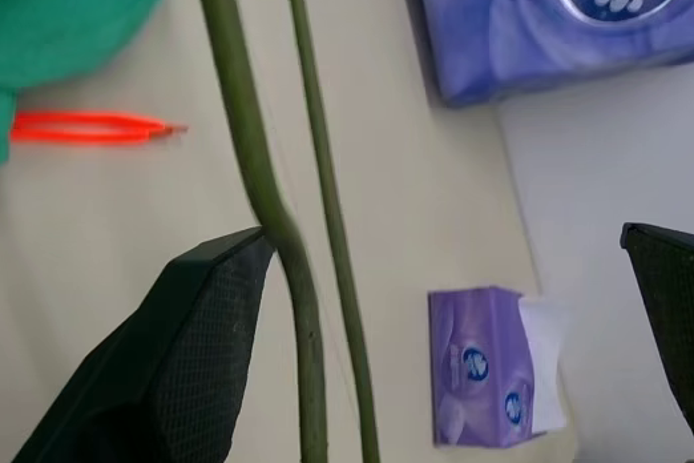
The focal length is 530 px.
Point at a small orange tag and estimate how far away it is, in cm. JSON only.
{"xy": [92, 128], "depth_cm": 21.9}
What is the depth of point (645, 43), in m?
0.44
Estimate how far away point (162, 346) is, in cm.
6.2
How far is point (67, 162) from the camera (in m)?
0.21
